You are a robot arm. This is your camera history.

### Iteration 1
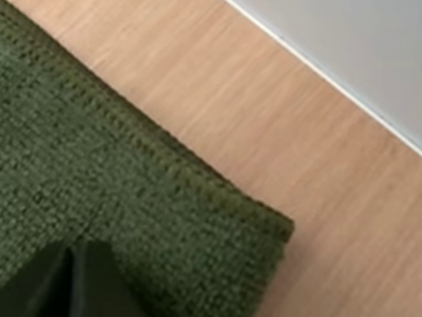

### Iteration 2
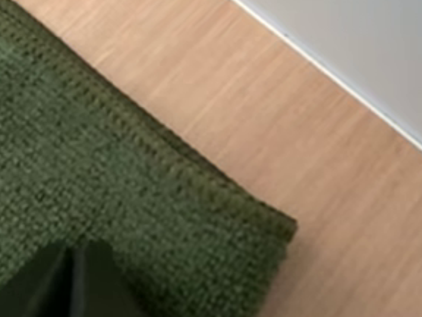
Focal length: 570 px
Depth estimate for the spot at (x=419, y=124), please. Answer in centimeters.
about 13.6 cm

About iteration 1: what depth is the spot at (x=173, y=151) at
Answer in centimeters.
about 13.1 cm

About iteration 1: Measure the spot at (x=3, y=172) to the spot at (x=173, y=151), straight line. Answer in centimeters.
about 3.9 cm

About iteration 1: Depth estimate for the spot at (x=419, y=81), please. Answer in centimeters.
about 12.6 cm

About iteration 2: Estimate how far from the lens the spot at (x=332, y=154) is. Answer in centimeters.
about 13.8 cm

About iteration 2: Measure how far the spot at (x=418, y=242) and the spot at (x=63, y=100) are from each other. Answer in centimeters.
about 8.6 cm

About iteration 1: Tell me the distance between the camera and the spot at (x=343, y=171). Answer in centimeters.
about 13.8 cm

